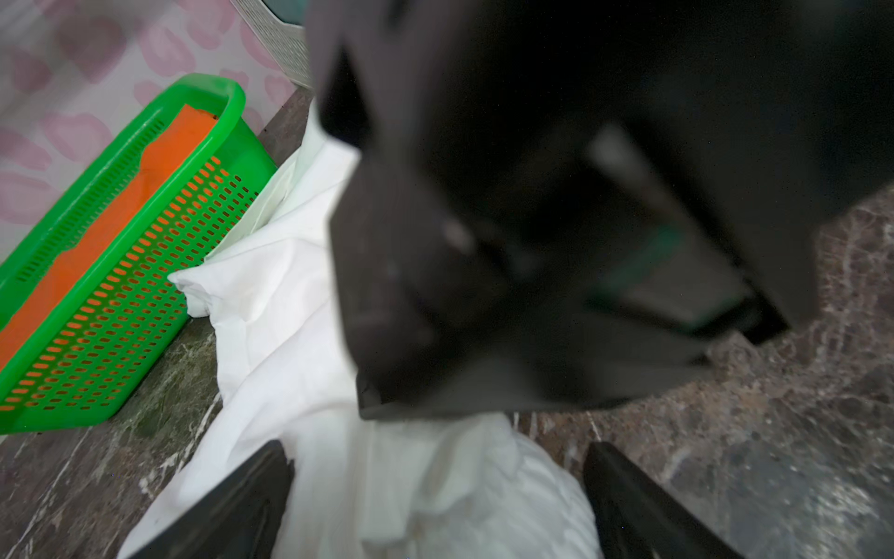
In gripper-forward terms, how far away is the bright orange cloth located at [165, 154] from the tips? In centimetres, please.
25.4cm
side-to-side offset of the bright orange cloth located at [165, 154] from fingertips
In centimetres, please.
26.0cm left
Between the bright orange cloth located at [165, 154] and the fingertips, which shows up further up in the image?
the bright orange cloth located at [165, 154]
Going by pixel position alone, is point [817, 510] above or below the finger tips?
below
